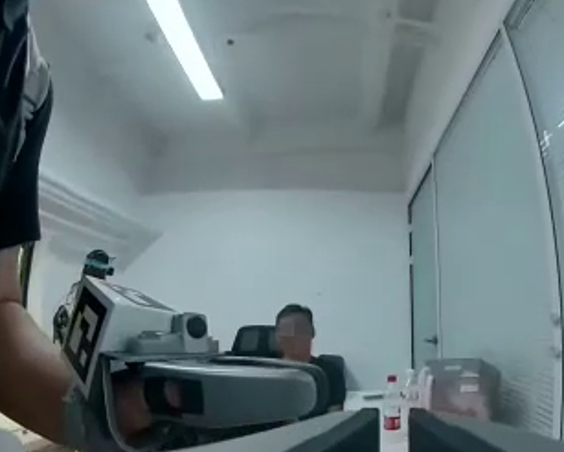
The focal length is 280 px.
Ranking pixel (338, 204) and pixel (504, 223) by depth, the farther comes out as pixel (338, 204).
Pixel (175, 243) appears at a camera distance of 314 centimeters.
Between pixel (338, 204) and pixel (397, 188), the distance is 63 centimeters.
